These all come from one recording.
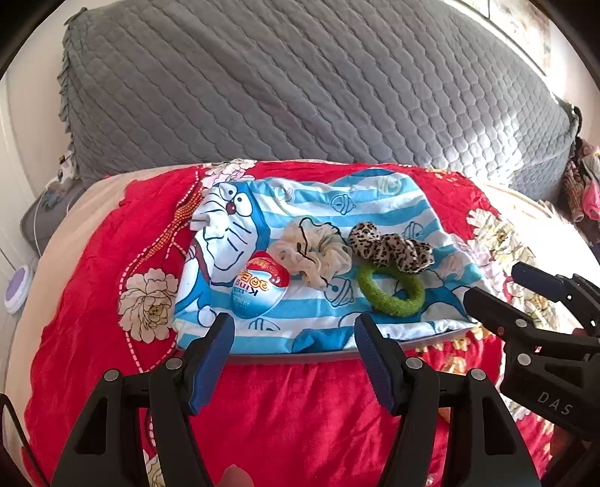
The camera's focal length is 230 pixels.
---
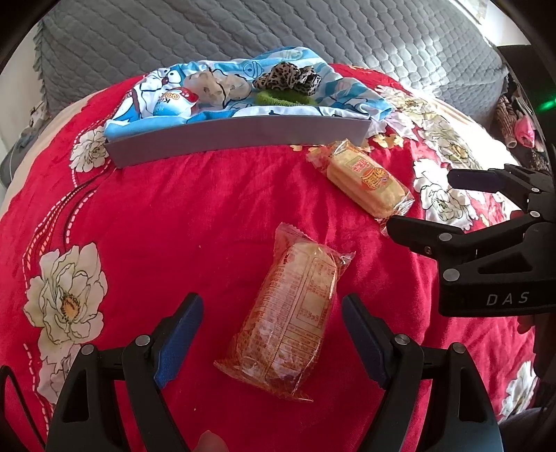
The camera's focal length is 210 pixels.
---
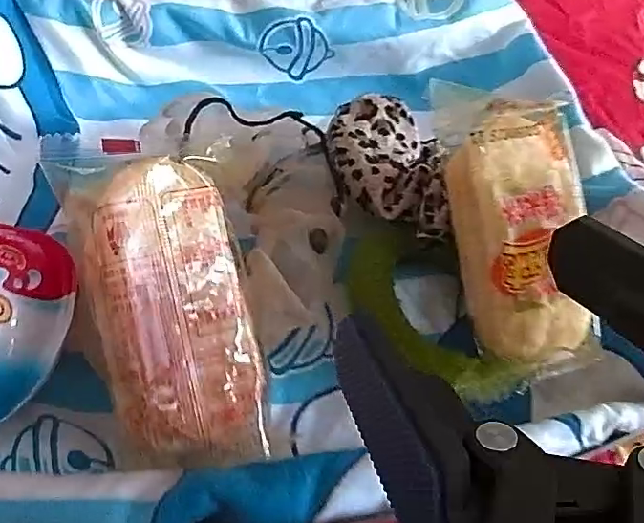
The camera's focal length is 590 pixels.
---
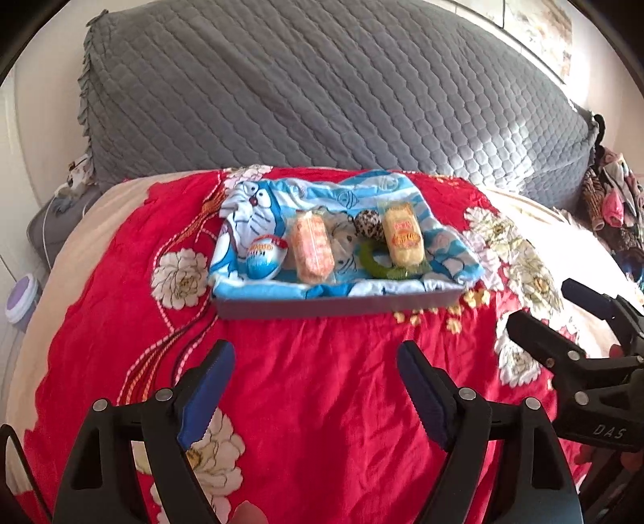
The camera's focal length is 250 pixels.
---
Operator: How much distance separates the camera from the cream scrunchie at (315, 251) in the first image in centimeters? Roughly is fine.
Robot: 23
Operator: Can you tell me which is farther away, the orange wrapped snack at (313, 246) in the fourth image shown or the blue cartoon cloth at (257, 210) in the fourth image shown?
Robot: blue cartoon cloth
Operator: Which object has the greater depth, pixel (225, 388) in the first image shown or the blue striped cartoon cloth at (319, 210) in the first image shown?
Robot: blue striped cartoon cloth at (319, 210) in the first image shown
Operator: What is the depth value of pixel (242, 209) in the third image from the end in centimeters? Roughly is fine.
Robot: 16
